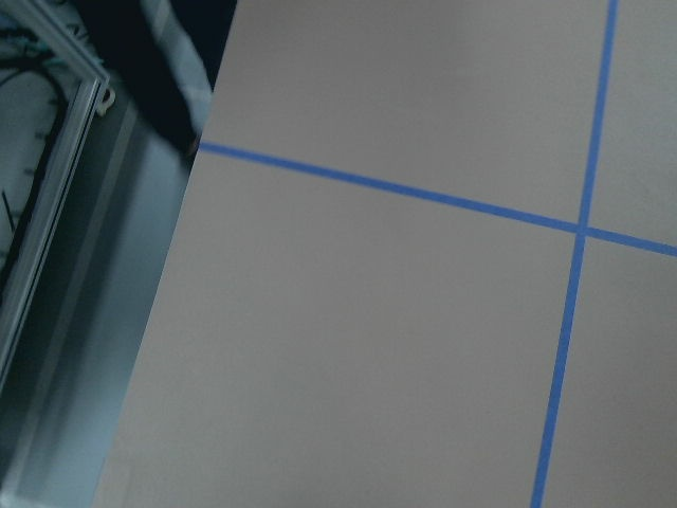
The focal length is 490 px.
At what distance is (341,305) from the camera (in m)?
0.490

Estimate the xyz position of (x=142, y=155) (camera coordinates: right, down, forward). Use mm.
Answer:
(-503, -259, 1259)

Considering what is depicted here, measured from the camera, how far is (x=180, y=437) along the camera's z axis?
1.544 feet

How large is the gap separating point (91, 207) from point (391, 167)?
3.286 feet

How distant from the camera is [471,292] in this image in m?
0.496

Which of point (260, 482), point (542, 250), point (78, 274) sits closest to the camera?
point (260, 482)

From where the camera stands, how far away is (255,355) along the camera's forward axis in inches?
19.01

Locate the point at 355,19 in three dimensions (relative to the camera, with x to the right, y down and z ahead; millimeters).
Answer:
(19, -254, 527)

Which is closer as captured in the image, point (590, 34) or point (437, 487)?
point (437, 487)

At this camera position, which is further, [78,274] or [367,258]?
[78,274]

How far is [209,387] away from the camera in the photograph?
47.8 cm

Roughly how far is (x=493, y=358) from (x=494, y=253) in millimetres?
105

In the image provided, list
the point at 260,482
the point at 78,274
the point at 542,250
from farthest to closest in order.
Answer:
the point at 78,274
the point at 542,250
the point at 260,482

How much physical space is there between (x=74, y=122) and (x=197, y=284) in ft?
3.079

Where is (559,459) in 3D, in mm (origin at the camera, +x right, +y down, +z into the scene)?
(216, 200, 480)

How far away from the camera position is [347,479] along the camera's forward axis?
1.552 ft

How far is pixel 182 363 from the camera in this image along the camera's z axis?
48.0 cm

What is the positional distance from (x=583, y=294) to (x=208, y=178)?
40.0cm

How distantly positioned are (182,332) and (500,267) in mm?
326

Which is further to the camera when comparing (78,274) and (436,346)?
(78,274)

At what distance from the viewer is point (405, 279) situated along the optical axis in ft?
1.625

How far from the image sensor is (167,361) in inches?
18.87

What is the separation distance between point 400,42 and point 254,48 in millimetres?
155
